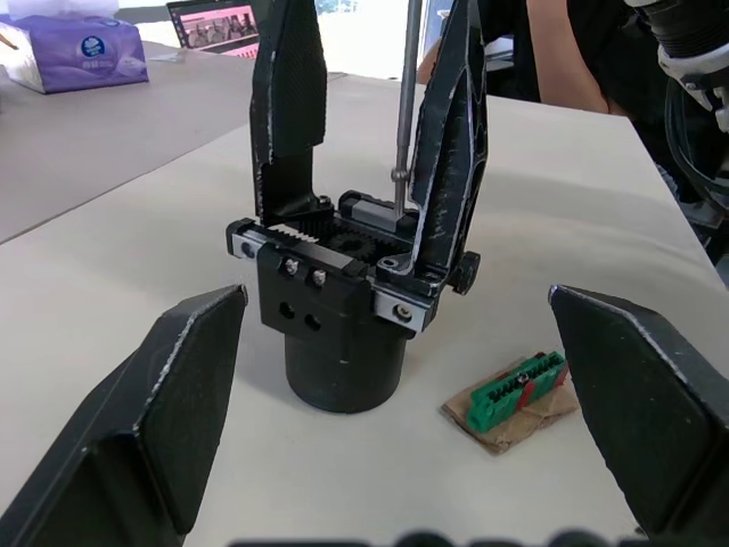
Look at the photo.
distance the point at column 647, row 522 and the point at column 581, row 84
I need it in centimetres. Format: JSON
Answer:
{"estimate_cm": 89.5}
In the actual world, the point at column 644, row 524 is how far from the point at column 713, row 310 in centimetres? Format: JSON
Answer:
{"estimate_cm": 22.0}
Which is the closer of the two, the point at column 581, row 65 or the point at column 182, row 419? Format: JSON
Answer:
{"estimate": "point at column 182, row 419"}
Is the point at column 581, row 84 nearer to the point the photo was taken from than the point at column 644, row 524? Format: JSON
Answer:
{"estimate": false}
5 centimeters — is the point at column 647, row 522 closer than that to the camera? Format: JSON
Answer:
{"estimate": false}
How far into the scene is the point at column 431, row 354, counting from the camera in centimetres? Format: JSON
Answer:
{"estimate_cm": 20.1}
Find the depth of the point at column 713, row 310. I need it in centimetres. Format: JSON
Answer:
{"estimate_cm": 23.6}
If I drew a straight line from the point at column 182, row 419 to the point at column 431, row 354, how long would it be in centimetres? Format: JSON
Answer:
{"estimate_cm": 14.6}
